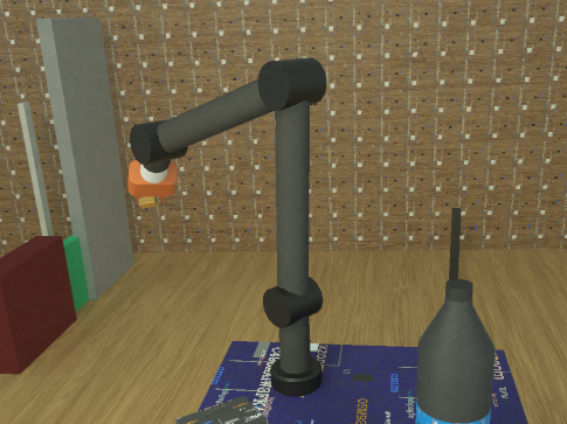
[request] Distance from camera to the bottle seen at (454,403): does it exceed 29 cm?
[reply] Yep
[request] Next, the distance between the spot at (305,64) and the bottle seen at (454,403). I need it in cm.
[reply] 50.2 cm
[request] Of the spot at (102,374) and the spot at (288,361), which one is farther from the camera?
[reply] The spot at (102,374)
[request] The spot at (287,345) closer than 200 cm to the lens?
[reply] Yep
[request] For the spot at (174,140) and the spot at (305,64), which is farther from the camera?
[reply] The spot at (174,140)
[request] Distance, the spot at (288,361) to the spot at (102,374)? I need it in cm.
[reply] 191.4 cm
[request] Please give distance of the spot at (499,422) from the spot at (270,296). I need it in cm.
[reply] 41.0 cm
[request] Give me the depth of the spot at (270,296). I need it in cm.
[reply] 102.2 cm
